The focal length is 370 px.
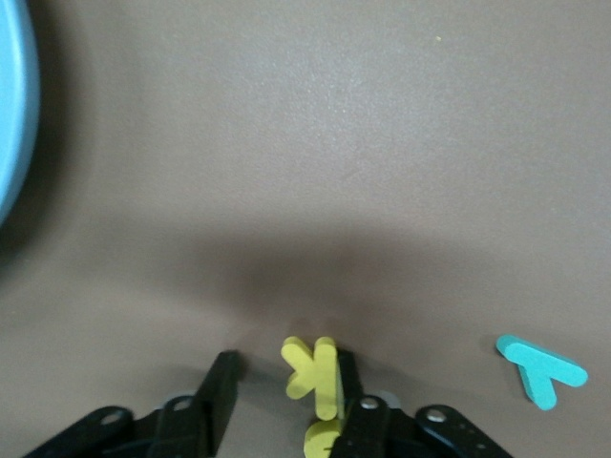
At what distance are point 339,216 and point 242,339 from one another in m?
0.067

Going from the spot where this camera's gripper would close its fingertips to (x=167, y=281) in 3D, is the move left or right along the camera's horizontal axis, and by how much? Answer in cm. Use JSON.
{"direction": "left", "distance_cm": 4.9}

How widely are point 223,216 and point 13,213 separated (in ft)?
0.288

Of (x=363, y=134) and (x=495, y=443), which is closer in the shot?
(x=495, y=443)

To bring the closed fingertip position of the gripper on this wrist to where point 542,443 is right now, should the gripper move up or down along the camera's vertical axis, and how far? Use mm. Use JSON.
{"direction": "down", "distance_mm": 29}

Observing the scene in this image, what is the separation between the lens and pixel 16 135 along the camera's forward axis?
0.395 feet

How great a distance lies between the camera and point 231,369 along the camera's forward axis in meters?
0.154

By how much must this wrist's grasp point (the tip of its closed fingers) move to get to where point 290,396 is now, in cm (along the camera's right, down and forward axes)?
(0.3, 0.6, -1.1)

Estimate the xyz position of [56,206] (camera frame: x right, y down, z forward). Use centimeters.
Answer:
(-10.4, -1.1, 15.1)

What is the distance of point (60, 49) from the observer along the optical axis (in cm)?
14.2

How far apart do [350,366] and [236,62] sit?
0.414 feet

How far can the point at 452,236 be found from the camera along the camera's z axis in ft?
0.487

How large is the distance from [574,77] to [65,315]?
227 millimetres

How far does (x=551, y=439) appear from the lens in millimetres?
159

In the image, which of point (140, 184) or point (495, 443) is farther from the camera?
point (140, 184)

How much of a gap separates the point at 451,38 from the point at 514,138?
0.045 m

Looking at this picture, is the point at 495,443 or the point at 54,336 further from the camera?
the point at 54,336

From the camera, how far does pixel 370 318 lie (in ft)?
0.507

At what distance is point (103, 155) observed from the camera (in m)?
0.148

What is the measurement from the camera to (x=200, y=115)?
145mm

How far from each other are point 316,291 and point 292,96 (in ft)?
0.257

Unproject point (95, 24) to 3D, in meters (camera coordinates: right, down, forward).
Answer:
(-0.082, -0.080, 0.141)

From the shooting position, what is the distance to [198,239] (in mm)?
152

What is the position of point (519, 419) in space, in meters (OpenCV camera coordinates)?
(0.091, 0.081, 0.158)

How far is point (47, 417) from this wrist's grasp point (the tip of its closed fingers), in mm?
110
